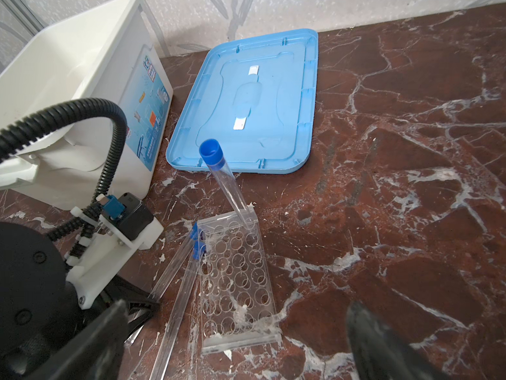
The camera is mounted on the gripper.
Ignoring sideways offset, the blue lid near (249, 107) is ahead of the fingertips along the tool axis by 36.0 centimeters.
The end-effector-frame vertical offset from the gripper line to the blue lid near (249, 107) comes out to 2.8 centimeters up.
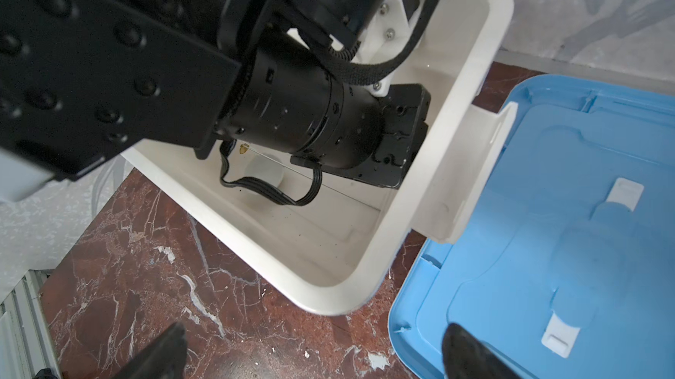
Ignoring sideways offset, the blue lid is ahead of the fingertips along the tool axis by 12.5 centimeters.
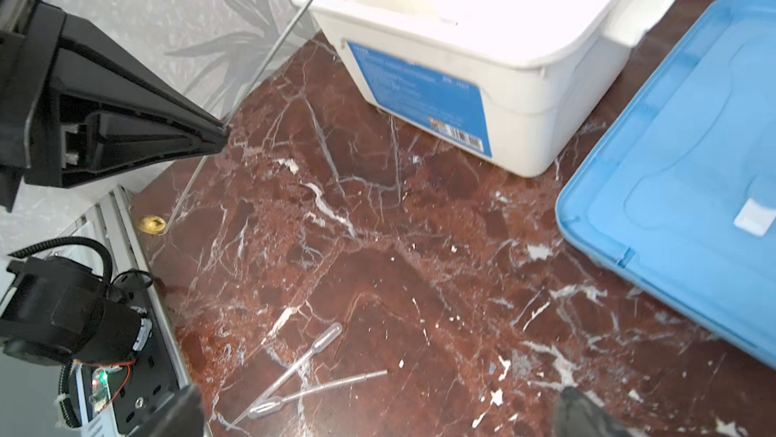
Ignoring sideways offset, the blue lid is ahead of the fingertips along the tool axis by 20.0 centimeters.
